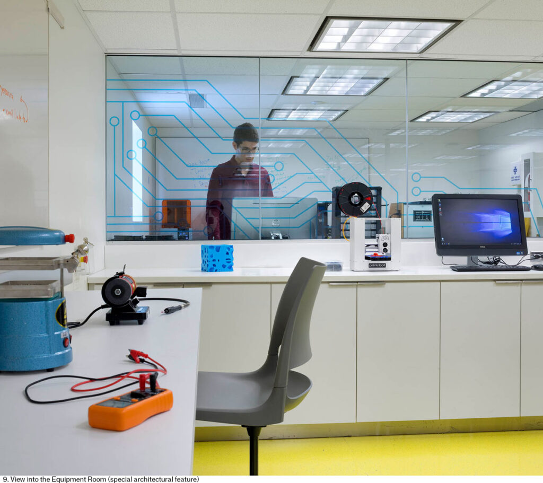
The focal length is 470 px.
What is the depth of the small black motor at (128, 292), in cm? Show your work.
Opposite edges: (124, 266), (124, 321)
Physical size ≈ 17.6 cm
Size in the image = 321 − 266 = 55 px
Distance from the camera = focal length × physical size / size in the image = 470 × 17.6 / 55 = 150.4 cm
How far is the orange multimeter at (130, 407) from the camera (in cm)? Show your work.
Opposite edges: (88, 423), (173, 396)
Physical size ≈ 14.5 cm
Size in the image = √((173 − 88)² + (423 − 396)²) = 89 px
Distance from the camera = focal length × physical size / size in the image = 470 × 14.5 / 89 = 76.6 cm
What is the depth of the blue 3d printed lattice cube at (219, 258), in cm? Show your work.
Opposite edges: (200, 258), (233, 258)
Physical size ≈ 20.5 cm
Size in the image = 233 − 200 = 33 px
Distance from the camera = focal length × physical size / size in the image = 470 × 20.5 / 33 = 292.0 cm
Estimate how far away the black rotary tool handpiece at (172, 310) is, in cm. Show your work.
Opposite edges: (163, 312), (182, 306)
Physical size ≈ 7.2 cm
Size in the image = √((182 − 163)² + (312 − 306)²) = 20 px
Distance from the camera = focal length × physical size / size in the image = 470 × 7.2 / 20 = 169.2 cm
